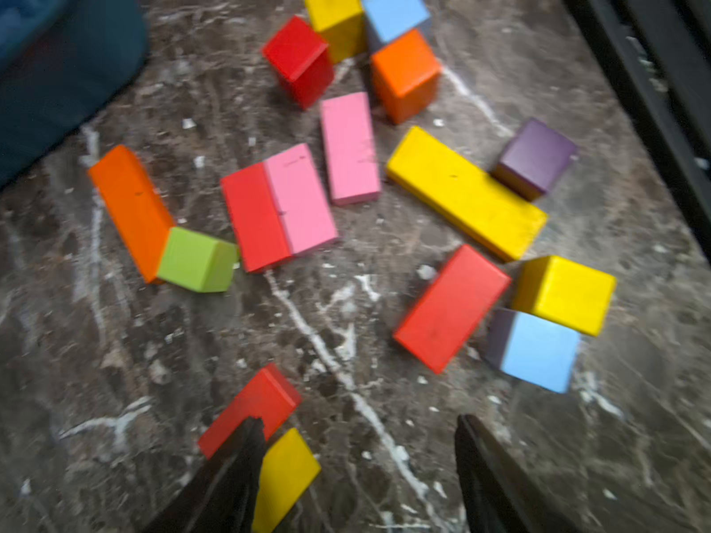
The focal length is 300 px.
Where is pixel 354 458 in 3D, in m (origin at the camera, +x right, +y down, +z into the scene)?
(-0.001, 0.108, 0.184)

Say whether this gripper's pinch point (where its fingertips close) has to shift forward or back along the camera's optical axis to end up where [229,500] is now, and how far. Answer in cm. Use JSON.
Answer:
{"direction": "back", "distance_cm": 2.4}

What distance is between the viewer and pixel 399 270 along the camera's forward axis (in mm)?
187

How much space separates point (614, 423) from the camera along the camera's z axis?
6.62 inches

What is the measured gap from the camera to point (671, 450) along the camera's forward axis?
164 millimetres

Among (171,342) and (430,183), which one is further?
(171,342)

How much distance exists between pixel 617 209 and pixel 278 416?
22.7cm

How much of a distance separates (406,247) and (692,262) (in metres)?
0.158

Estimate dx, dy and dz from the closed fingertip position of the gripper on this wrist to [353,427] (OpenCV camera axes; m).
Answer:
(-0.001, 0.044, 0.088)

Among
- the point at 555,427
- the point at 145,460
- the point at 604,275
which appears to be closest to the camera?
the point at 604,275

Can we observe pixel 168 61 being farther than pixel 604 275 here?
Yes

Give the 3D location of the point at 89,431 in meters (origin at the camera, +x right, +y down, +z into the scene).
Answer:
(-0.182, 0.105, 0.206)

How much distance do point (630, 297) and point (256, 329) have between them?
223 millimetres

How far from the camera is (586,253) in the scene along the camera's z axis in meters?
0.175

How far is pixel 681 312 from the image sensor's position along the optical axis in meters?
0.167

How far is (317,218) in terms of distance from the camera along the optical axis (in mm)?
180

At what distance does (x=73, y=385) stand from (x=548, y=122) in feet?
1.161

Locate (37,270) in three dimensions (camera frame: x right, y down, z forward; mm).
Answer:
(-234, 3, 219)

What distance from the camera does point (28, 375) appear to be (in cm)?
21.4

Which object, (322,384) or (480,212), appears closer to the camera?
(480,212)

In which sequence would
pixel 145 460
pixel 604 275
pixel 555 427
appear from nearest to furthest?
1. pixel 604 275
2. pixel 555 427
3. pixel 145 460

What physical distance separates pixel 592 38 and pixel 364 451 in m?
0.277

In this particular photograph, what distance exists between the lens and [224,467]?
0.236 feet

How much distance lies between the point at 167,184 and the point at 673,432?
0.338 m

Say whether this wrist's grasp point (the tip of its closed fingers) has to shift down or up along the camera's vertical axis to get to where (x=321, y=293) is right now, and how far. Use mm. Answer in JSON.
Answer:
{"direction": "up", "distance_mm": 32}

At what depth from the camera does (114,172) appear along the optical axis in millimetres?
200

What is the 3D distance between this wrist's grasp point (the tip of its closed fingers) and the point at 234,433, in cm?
3.6
